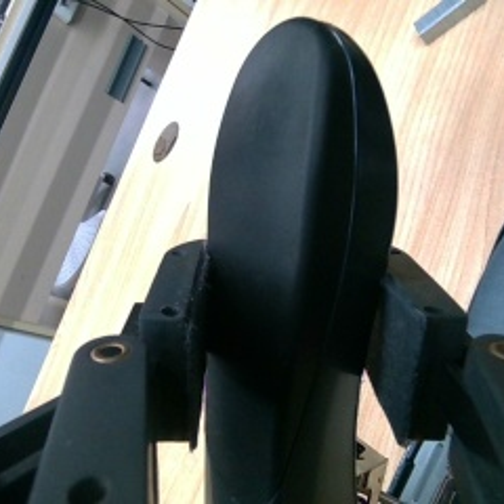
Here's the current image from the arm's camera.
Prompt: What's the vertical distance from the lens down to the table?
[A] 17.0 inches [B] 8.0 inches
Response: B

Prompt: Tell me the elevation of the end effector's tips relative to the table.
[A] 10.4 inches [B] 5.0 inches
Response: B

